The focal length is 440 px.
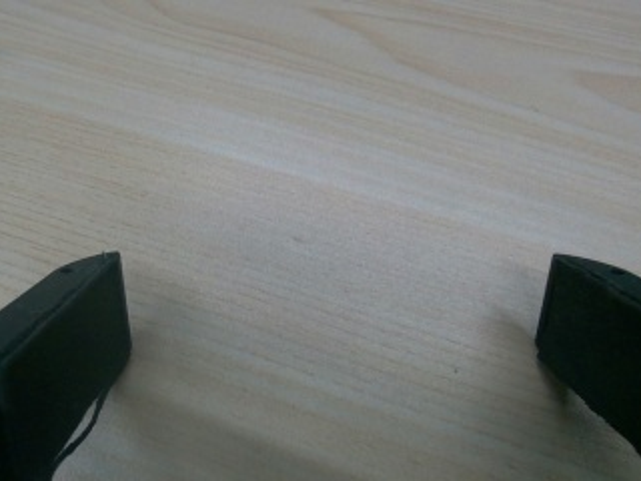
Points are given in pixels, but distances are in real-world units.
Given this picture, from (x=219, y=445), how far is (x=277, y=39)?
12.2cm

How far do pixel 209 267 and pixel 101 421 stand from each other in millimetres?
40

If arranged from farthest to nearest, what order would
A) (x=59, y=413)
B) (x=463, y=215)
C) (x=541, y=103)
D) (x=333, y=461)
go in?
(x=541, y=103) → (x=463, y=215) → (x=333, y=461) → (x=59, y=413)

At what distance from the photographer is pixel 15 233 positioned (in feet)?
0.34

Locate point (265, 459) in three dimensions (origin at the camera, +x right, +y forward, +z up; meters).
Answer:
(-0.011, 0.086, -0.044)

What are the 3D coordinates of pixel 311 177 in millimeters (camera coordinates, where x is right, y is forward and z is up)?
(-3, 118, 17)

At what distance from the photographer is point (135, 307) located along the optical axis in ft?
0.32

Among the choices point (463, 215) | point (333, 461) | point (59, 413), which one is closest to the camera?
point (59, 413)

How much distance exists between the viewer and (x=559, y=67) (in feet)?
0.47

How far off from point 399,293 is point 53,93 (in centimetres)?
11.8

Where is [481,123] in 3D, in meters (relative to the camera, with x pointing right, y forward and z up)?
(0.047, 0.130, 0.034)

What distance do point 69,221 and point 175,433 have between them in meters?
0.06

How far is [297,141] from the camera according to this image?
0.404 ft

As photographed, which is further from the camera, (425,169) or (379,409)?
(425,169)

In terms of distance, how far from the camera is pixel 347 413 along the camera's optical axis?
9.1 centimetres

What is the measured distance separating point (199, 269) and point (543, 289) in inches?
3.25

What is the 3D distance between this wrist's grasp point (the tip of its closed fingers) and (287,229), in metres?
0.01

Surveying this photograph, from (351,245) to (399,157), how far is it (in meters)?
0.03

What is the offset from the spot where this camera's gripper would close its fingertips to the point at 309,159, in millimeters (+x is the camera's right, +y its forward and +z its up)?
(-5, 8, 29)

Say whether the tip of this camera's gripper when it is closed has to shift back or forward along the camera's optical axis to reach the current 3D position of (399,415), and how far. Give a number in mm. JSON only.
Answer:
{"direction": "back", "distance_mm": 21}

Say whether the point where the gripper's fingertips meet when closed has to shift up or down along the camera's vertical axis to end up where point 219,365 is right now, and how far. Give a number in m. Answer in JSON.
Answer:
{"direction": "down", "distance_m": 0.021}

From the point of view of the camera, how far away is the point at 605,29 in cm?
15.3

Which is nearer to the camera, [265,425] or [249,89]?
[265,425]

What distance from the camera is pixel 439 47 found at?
0.14 metres

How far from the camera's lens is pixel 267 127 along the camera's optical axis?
0.12 meters

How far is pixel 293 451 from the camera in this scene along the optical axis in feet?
0.28

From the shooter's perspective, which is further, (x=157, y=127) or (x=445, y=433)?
(x=157, y=127)
